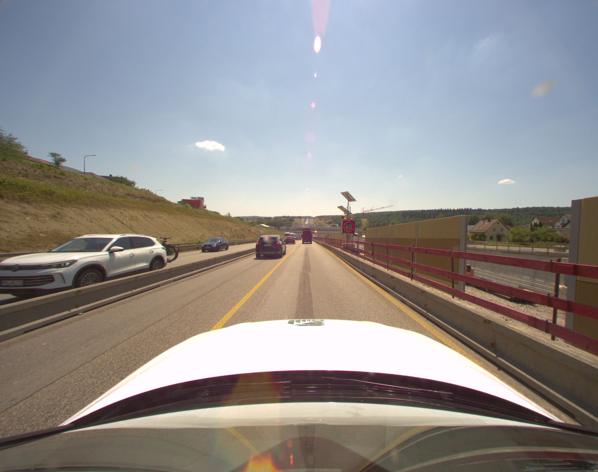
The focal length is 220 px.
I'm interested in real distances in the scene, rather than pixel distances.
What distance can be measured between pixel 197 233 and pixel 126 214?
11.5 metres

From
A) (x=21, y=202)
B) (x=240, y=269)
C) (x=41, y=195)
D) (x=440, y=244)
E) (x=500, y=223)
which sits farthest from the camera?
(x=500, y=223)

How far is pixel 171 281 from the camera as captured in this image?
748cm

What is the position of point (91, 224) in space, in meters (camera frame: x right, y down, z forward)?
(-19.61, -0.90, 20.68)

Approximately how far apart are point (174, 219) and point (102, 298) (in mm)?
37024

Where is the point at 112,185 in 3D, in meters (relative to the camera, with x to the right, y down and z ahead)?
(-36.32, -9.29, 42.73)

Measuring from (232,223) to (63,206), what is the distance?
5436cm

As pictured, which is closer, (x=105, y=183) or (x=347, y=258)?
(x=347, y=258)

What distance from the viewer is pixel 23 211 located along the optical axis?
1649 centimetres

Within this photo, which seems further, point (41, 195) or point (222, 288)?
point (41, 195)

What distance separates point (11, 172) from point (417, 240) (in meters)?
45.3

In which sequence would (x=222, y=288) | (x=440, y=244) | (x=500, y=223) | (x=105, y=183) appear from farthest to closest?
(x=500, y=223) > (x=105, y=183) > (x=440, y=244) > (x=222, y=288)

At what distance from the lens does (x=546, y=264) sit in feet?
10.3

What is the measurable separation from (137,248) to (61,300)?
351 cm

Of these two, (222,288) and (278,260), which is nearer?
(222,288)

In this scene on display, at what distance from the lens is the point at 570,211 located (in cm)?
708

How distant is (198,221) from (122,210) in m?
19.5

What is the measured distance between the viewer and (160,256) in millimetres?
8832

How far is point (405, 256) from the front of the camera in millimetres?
18845

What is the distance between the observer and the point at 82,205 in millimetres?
23001

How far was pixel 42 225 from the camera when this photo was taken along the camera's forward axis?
54.2 feet

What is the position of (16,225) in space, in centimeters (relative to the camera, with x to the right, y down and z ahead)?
(-1901, -59, 1483)

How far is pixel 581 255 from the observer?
6775 mm
